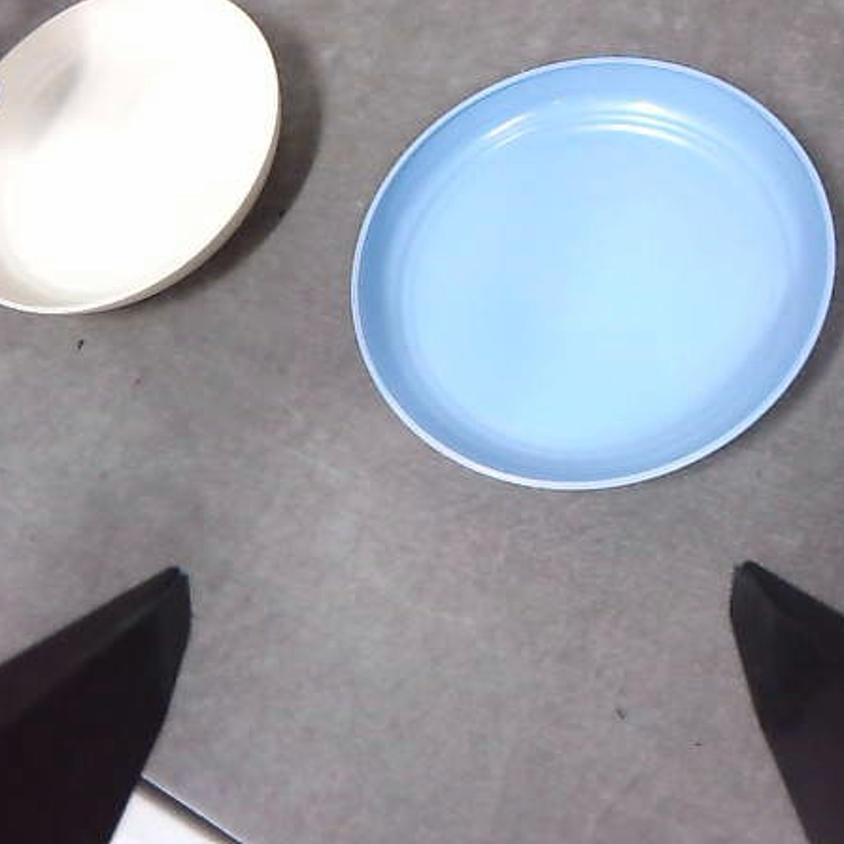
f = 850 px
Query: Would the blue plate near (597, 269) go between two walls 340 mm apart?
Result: yes
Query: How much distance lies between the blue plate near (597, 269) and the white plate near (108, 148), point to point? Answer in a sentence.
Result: A straight line from the blue plate near (597, 269) to the white plate near (108, 148) would be 284 mm long.
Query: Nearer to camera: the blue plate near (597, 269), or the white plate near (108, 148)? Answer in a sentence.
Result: In the comparison between the blue plate near (597, 269) and the white plate near (108, 148), the closer to the camera is the blue plate.
